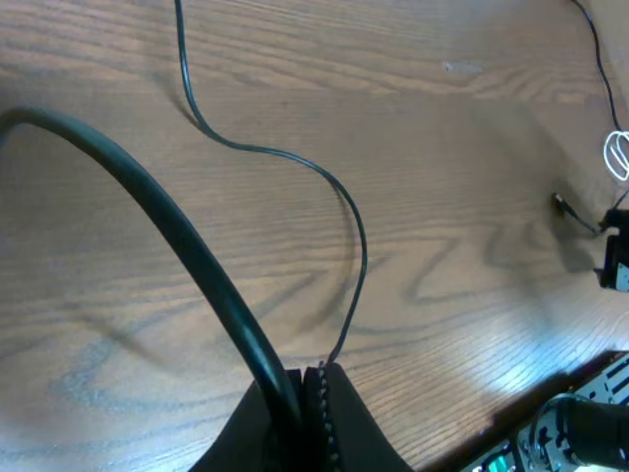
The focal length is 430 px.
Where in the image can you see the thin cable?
(362,248)

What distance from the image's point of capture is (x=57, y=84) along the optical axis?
11.81 inches

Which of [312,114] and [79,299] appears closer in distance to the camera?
[79,299]

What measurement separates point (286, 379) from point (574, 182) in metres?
0.73

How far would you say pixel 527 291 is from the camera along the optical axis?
0.54 meters

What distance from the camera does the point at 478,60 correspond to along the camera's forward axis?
1.991 feet

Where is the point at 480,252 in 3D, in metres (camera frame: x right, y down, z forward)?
(0.196, 0.019, 0.509)

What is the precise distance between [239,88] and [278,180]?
0.297 ft

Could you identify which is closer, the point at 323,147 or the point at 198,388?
the point at 198,388

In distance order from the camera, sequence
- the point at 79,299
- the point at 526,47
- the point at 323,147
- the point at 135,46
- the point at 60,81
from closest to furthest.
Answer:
the point at 79,299 → the point at 60,81 → the point at 135,46 → the point at 323,147 → the point at 526,47

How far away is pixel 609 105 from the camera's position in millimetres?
816

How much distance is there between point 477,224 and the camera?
51.8 centimetres

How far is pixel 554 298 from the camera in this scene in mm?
569

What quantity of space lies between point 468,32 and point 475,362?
456 mm

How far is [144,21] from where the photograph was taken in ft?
1.14

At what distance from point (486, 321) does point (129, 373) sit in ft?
1.24

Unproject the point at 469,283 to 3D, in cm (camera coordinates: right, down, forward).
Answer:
(17.5, 5.4, 48.6)

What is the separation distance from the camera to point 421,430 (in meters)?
0.40
